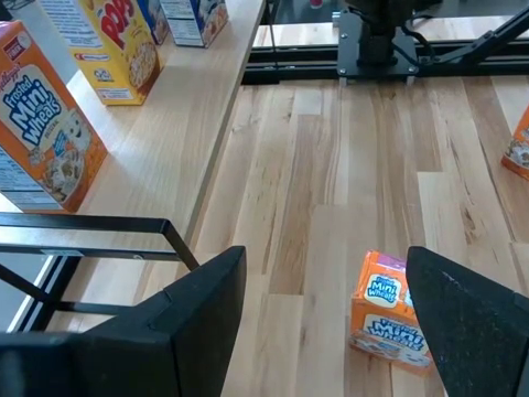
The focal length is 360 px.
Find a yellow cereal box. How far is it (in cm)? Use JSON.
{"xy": [101, 25], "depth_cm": 29.8}
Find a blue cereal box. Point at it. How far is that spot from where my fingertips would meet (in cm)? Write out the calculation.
Where the fingertips would meet: pixel (331, 264), depth ≈ 11.0 cm
Blue cereal box: pixel (190, 18), depth ≈ 39.3 cm
Ahead = object depth − fingertip depth = 39.3 − 11.0 = 28.3 cm
Right of the fingertips ≈ -13.1 cm
Down from the fingertips ≈ -22.2 cm
Distance = √(ahead² + right² + down²) = √(28.3² + (-13.1)² + (-22.2)²) = 38.3 cm
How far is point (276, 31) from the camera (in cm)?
69.8
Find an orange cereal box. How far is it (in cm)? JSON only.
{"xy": [21, 133], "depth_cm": 23.0}
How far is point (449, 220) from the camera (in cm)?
41.5
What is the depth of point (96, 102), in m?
0.37
